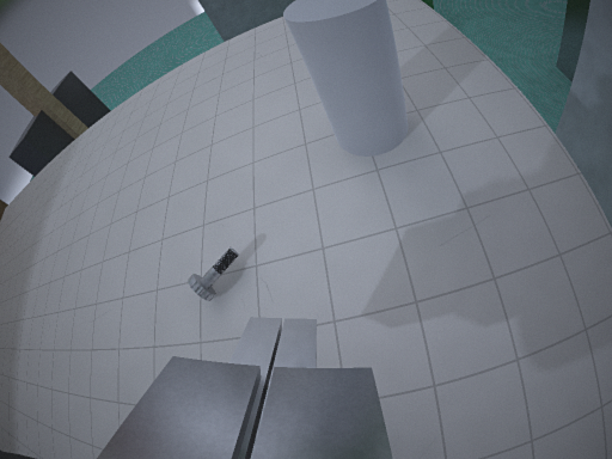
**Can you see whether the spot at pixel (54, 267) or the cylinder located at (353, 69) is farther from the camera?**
spot at pixel (54, 267)

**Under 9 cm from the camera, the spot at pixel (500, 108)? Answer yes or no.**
no

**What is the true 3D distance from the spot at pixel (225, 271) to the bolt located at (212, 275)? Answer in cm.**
1.1

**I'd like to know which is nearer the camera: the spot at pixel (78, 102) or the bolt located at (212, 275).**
bolt located at (212, 275)

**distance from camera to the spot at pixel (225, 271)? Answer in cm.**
14.0

